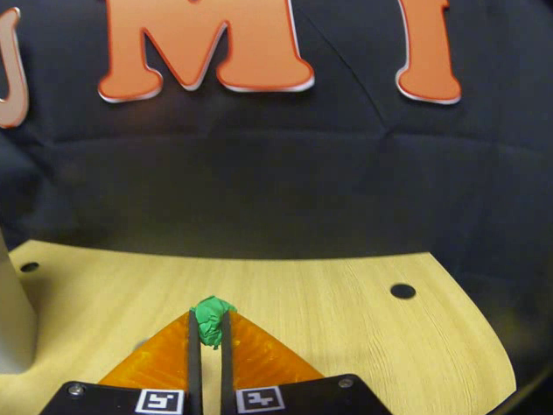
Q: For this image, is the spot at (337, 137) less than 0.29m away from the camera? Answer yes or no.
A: No
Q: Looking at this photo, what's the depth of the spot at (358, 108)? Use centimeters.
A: 43.7cm
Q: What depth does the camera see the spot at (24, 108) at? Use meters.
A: 0.367m
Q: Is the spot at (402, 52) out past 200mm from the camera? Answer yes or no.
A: Yes
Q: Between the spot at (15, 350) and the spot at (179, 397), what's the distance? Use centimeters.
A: 36.2cm
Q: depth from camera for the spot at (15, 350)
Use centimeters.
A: 20.1cm
